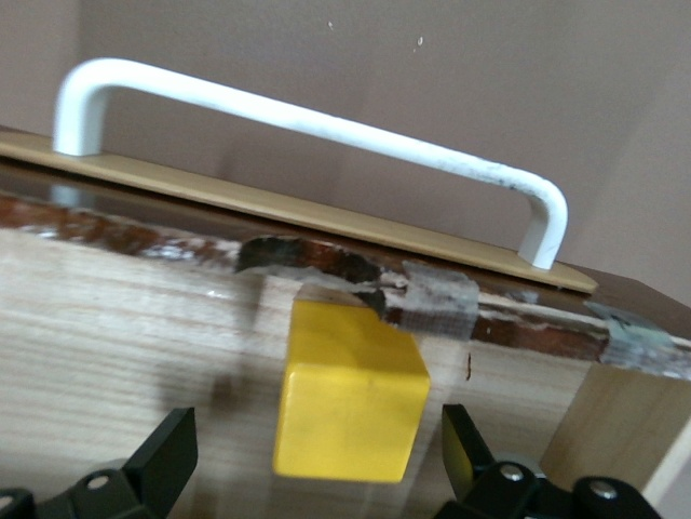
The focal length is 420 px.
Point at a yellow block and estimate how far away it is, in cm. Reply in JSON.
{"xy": [356, 381], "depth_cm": 13.4}
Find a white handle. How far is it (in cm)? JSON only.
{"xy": [87, 85], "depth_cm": 11.7}
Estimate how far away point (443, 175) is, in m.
0.283
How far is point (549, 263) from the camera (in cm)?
14.7
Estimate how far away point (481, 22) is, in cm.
24.9
